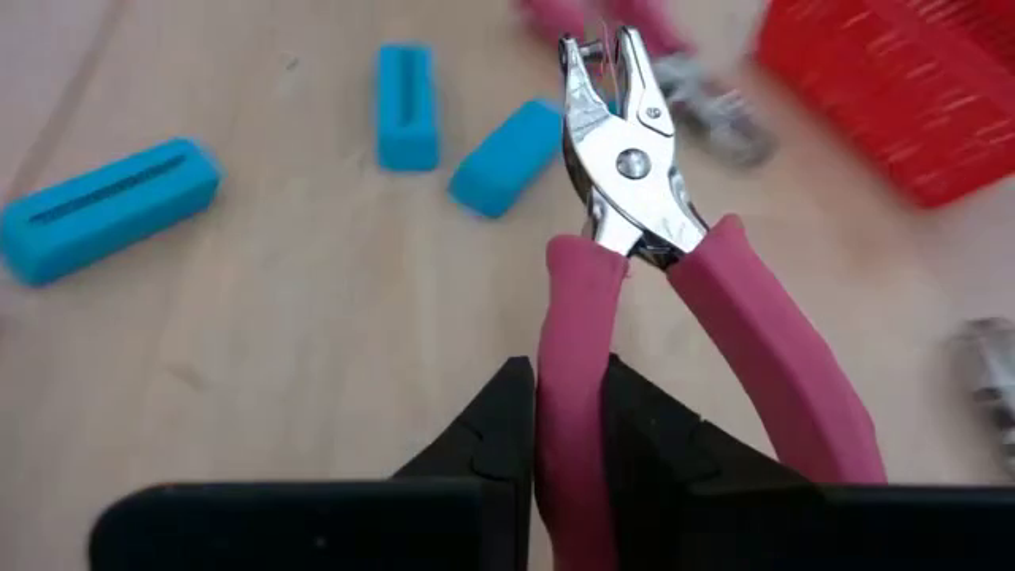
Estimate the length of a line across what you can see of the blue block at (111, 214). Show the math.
Real size ≈ 2.3 cm
Edge pixels: (93, 172), (125, 245)
Apparent size = √((125 - 93)² + (245 - 172)²) = 80 px
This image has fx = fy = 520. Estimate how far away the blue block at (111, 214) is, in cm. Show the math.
Depth = focal length · real size / apparent size = 520 · 2.3 / 80 = 14.9 cm
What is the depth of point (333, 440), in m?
0.134
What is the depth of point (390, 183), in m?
0.182
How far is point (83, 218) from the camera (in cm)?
14.0
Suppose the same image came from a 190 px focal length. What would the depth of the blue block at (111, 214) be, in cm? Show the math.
Depth = focal length · real size / apparent size = 190 · 2.3 / 80 = 5.5 cm
